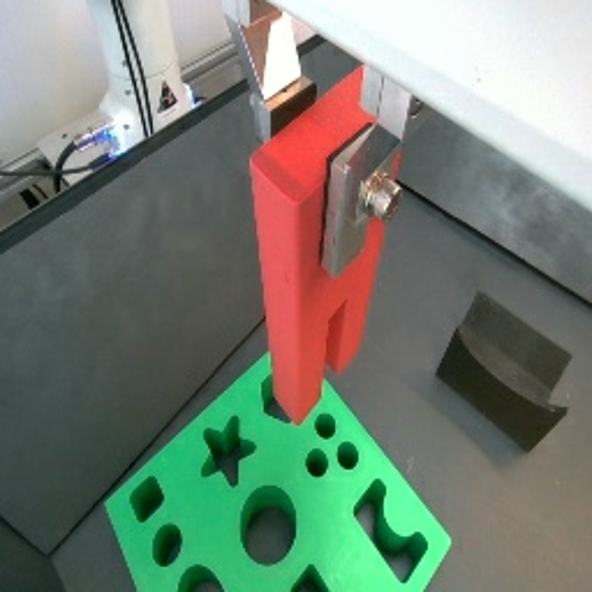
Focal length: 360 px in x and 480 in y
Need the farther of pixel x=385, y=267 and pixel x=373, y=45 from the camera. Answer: pixel x=385, y=267
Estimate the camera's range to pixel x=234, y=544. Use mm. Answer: 323
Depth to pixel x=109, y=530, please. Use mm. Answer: 374
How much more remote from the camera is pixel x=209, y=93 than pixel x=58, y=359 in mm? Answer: 500
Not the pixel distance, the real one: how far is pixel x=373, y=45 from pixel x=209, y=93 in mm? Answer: 877
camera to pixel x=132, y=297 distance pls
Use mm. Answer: 407
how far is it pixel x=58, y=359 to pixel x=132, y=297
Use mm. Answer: 86
